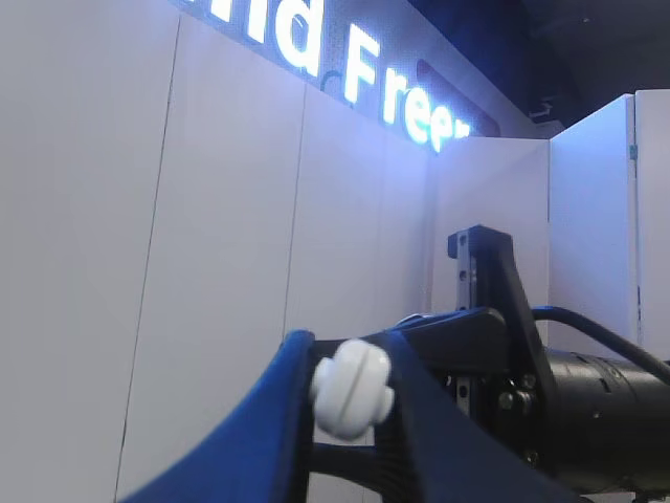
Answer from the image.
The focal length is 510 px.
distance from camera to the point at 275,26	2.2 metres.
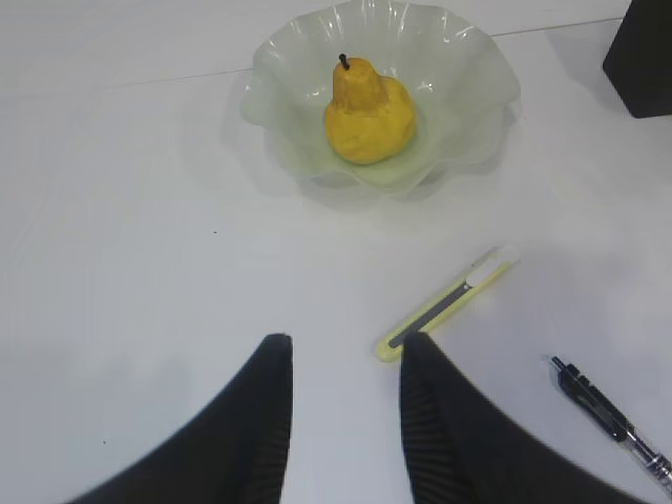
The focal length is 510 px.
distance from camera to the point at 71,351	0.4 metres.
